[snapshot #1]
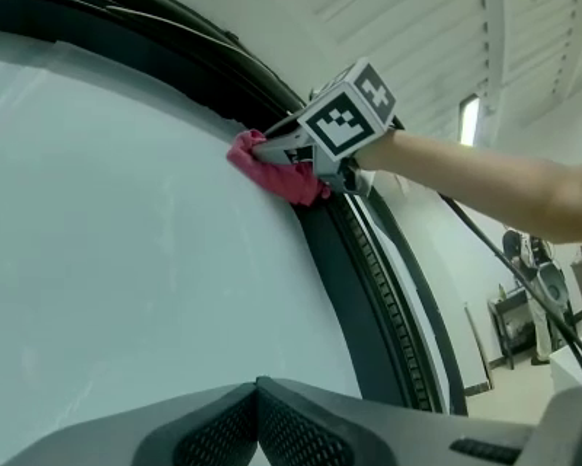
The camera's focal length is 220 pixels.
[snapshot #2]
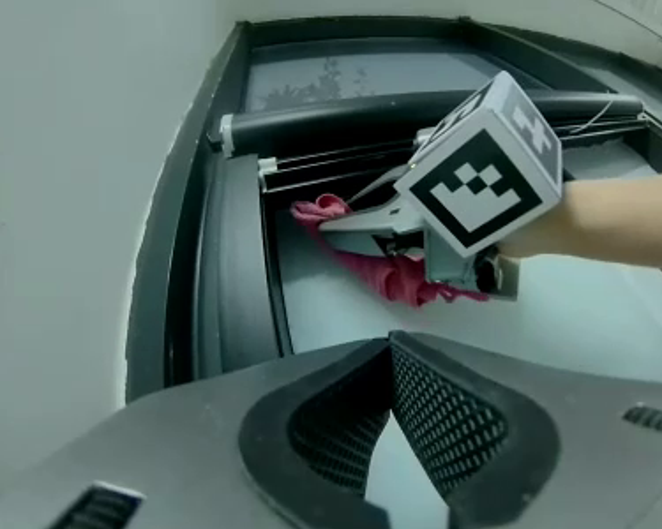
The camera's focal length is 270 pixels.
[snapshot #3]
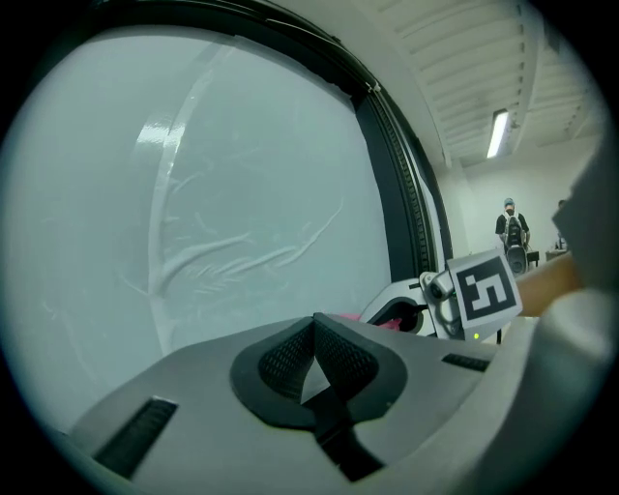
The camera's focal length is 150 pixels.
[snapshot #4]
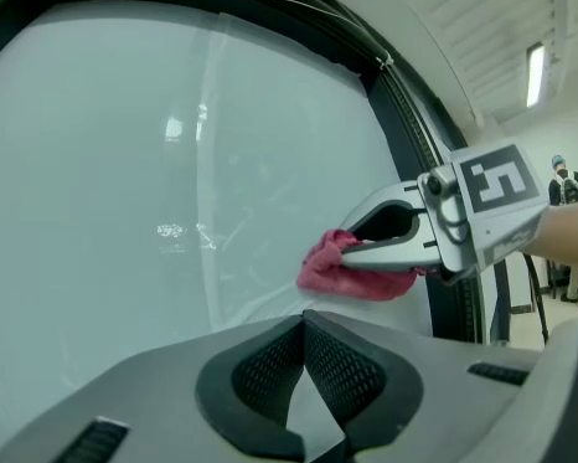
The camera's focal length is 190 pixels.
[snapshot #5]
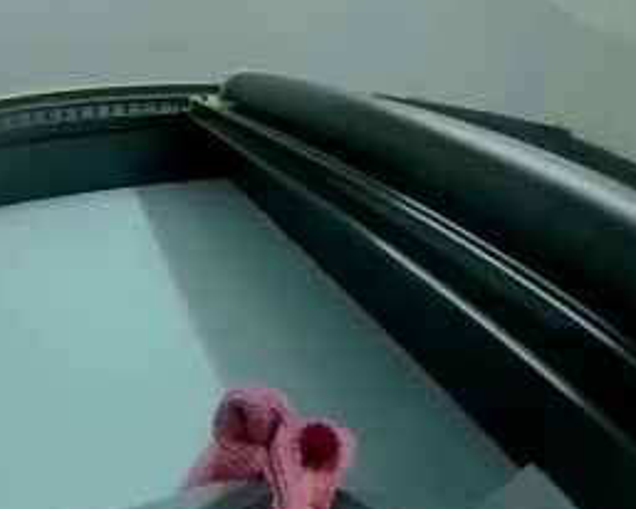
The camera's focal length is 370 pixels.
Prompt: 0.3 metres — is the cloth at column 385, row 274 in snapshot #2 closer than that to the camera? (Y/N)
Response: Y.

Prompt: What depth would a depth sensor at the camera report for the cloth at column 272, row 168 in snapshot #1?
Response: 0.332 metres.

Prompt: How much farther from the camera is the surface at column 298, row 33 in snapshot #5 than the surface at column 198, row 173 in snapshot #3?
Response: 0.358 metres.

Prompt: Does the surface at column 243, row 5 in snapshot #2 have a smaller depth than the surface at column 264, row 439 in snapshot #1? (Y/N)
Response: N.

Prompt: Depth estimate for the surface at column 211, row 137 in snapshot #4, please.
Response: 0.178 metres.

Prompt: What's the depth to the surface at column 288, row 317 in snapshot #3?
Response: 0.146 metres.

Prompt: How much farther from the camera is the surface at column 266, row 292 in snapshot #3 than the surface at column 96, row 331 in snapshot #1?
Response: 0.056 metres.

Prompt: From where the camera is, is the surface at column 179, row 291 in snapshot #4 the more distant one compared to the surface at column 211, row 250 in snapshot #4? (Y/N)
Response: N.

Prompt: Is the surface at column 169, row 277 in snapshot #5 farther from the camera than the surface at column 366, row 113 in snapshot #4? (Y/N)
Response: N.

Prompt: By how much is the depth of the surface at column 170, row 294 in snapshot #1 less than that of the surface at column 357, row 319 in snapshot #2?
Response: 0.103 metres.

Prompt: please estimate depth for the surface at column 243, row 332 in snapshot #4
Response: 0.084 metres.

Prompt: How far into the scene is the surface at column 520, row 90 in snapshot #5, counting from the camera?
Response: 0.745 metres.

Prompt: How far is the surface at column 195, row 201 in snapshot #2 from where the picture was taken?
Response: 0.211 metres.

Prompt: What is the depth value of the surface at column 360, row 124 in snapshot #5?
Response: 0.212 metres.

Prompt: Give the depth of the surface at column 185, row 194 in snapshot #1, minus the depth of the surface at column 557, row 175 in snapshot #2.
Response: 0.096 metres.

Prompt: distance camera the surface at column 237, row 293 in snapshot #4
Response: 0.155 metres.

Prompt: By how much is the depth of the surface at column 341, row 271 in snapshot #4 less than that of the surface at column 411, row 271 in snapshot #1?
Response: 1.917 metres.

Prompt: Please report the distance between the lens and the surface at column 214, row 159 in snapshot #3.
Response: 0.119 metres.

